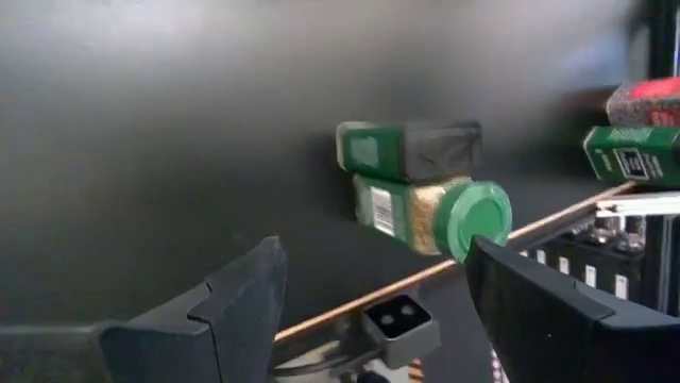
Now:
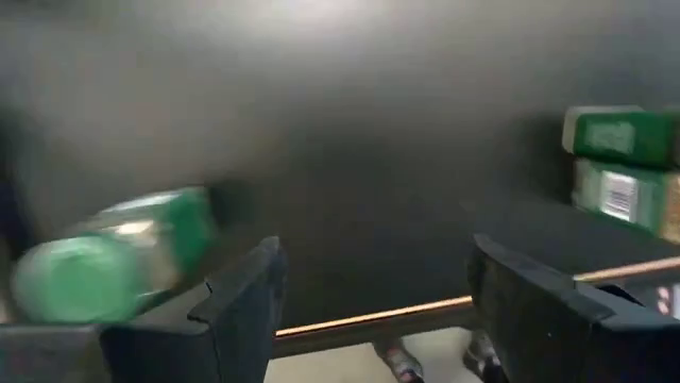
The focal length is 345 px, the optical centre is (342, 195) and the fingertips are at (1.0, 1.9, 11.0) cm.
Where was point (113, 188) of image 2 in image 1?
out of view
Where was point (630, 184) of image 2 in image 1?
[386, 198]
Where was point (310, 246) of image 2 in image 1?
out of view
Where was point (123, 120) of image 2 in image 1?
out of view
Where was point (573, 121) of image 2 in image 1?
[341, 137]
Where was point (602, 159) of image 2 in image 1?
[365, 174]
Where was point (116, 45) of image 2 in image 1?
out of view
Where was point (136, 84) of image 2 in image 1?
out of view
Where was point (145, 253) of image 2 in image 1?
out of view
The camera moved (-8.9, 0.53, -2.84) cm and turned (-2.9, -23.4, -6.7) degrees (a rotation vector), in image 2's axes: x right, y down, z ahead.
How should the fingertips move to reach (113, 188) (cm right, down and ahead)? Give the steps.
Same point in image 1: out of view, so can't triangulate
Depth by eye ≈ 25.6 cm
Right of the camera ≈ -17.3 cm
Down from the camera ≈ -0.5 cm
From the fingertips = (right, down, depth) − fingertips = (-17.3, -0.5, 25.6) − (1.0, 1.9, 11.0) = (-18.3, -2.4, 14.6) cm
Between the fingers? no
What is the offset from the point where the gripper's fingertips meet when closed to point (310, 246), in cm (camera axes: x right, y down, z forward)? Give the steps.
Same point in image 1: out of view, so can't triangulate
Depth by eye ≈ 27.2 cm
Right of the camera = (x − centre x) × depth ÷ focal length = (310 − 342) × 27.2 ÷ 345 = -2.5 cm
Down from the camera = (y − centre y) × depth ÷ focal length = (246 − 195) × 27.2 ÷ 345 = 4.0 cm
From the fingertips = (right, down, depth) − fingertips = (-2.5, 4.0, 27.2) − (1.0, 1.9, 11.0) = (-3.5, 2.1, 16.2) cm
Between the fingers? no
